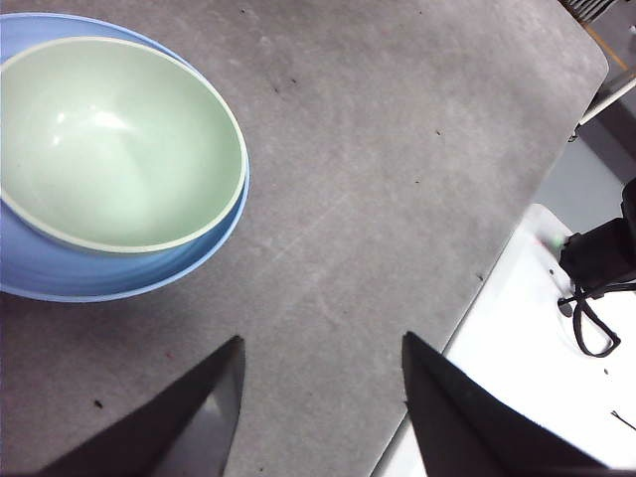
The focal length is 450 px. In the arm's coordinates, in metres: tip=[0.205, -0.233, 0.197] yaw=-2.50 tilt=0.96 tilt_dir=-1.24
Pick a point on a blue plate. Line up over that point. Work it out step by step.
Blue plate: at (41, 268)
Spot straight below the gripper: (208, 436)
Offset right in the picture: about -0.099 m
Offset up in the picture: about 0.068 m
Picture right, in the arm's axes = (cos(yaw), sin(yaw)) = (cos(-2.50), sin(-2.50)) = (-0.801, -0.598)
Picture up, in the arm's axes = (-sin(yaw), cos(yaw)) = (0.598, -0.801)
Move = offset right * picture right + offset up * picture up = -0.099 * (-0.801, -0.598) + 0.068 * (0.598, -0.801) = (0.120, 0.005) m
Target = tip + move = (0.205, -0.233) + (0.120, 0.005) = (0.325, -0.228) m
Length of the move = sqrt(0.120^2 + 0.005^2) = 0.120 m
Lined up to begin with (within 0.02 m)? 0.120 >= 0.02, so no
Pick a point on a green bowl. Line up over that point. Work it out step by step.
Green bowl: at (124, 154)
Spot straight below the gripper: (208, 436)
Offset right in the picture: about -0.079 m
Offset up in the picture: about 0.163 m
Picture right, in the arm's axes = (cos(yaw), sin(yaw)) = (cos(-2.50), sin(-2.50)) = (-0.801, -0.598)
Picture up, in the arm's axes = (-sin(yaw), cos(yaw)) = (0.598, -0.801)
Move = offset right * picture right + offset up * picture up = -0.079 * (-0.801, -0.598) + 0.163 * (0.598, -0.801) = (0.161, -0.083) m
Target = tip + move = (0.205, -0.233) + (0.161, -0.083) = (0.366, -0.316) m
Length of the move = sqrt(0.161^2 + (-0.083)^2) = 0.181 m
Lined up to begin with (within 0.02 m)? 0.181 >= 0.02, so no
